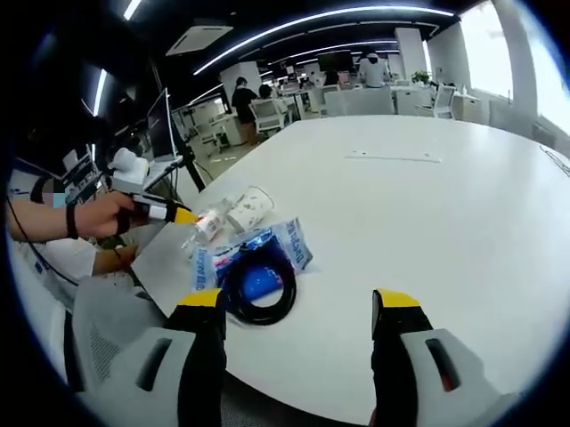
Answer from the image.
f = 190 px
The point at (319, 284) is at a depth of 24.0 cm.
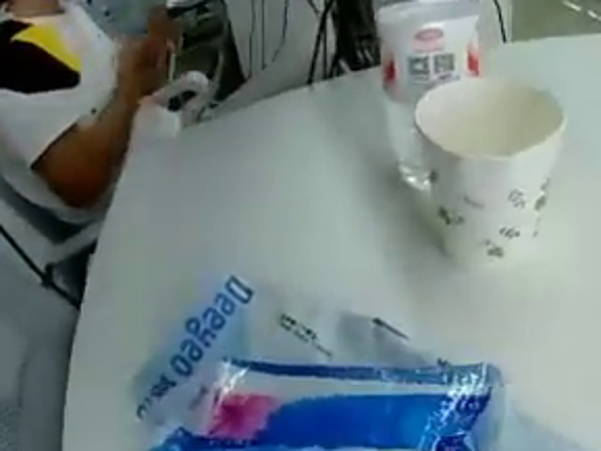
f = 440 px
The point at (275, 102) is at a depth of 44.4 cm.
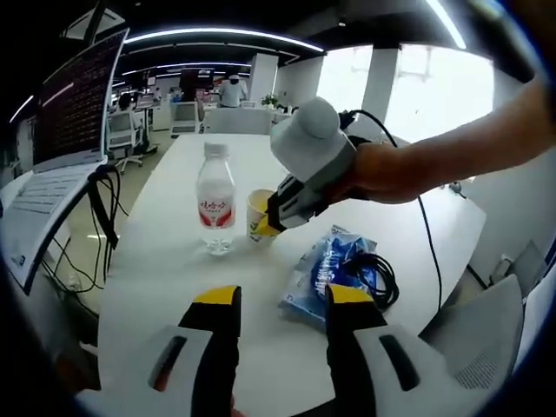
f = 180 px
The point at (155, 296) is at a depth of 18.3 cm.
